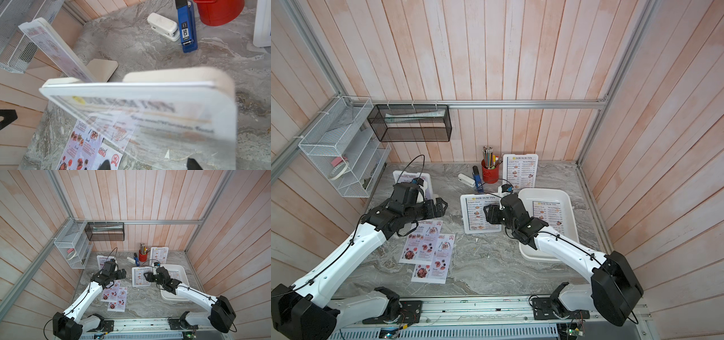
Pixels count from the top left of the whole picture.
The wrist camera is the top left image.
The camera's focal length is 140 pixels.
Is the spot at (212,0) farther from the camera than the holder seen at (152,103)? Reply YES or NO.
YES
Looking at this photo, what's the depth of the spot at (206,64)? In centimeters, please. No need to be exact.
28
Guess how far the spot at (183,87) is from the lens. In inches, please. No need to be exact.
2
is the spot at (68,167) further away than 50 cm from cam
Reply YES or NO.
NO
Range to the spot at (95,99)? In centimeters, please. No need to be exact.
11
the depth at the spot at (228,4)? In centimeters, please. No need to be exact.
25
